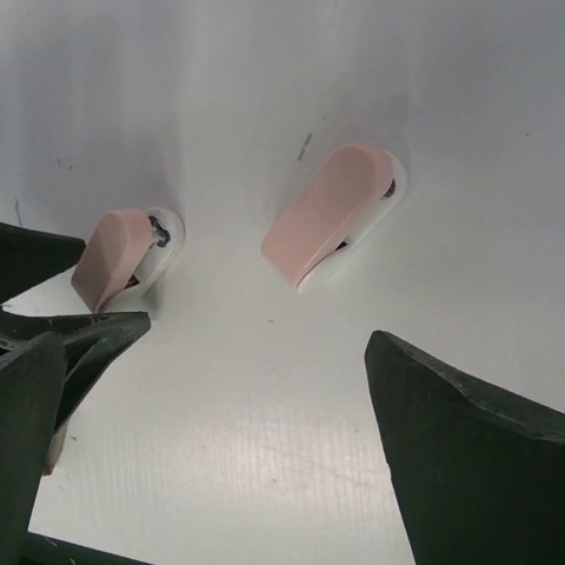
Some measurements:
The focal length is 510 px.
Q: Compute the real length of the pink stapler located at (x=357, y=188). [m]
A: 0.061
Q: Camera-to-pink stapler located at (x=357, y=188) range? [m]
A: 0.180
